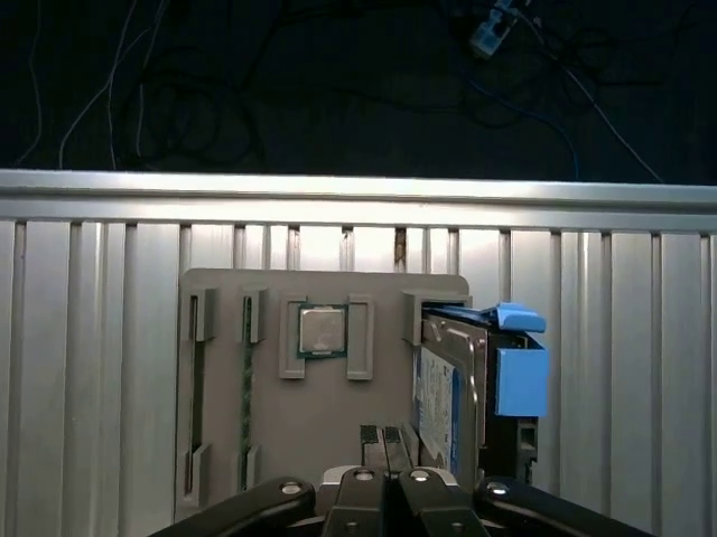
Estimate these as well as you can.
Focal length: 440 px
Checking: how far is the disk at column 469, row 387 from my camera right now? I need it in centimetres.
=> Measured from the camera, the disk at column 469, row 387 is 19.0 cm away.
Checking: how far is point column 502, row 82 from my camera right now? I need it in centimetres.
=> Measured from the camera, point column 502, row 82 is 119.0 cm away.
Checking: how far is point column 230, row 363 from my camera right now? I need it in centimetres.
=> Measured from the camera, point column 230, row 363 is 31.9 cm away.
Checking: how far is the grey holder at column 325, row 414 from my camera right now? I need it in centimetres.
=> Measured from the camera, the grey holder at column 325, row 414 is 32.0 cm away.
